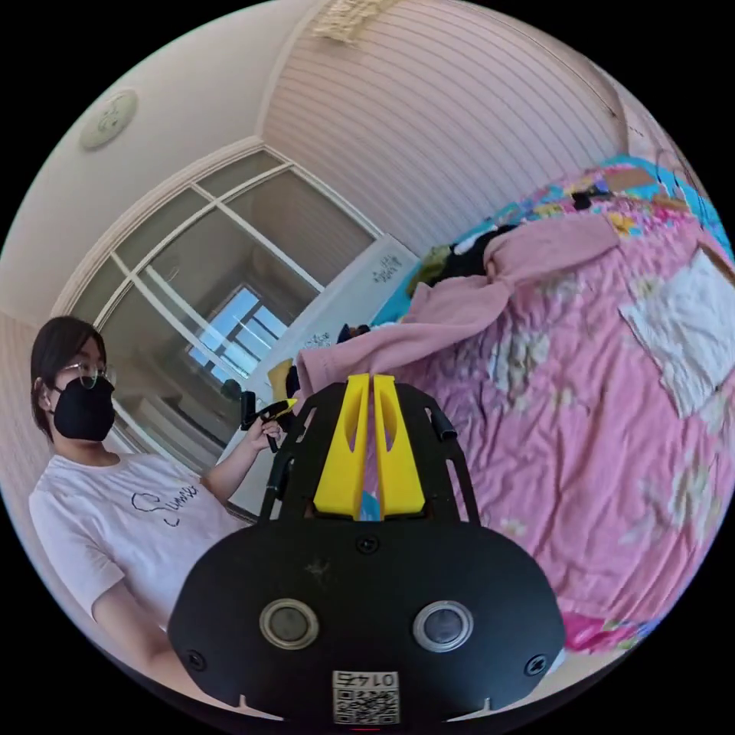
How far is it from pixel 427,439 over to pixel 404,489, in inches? 0.9 inches.
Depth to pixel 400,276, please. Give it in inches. 76.1 inches.
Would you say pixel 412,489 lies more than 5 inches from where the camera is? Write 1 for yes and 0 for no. 0
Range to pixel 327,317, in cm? 170.9 centimeters.
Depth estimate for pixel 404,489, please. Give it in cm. 6.3 centimeters.
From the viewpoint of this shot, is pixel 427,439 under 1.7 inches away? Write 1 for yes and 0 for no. 0
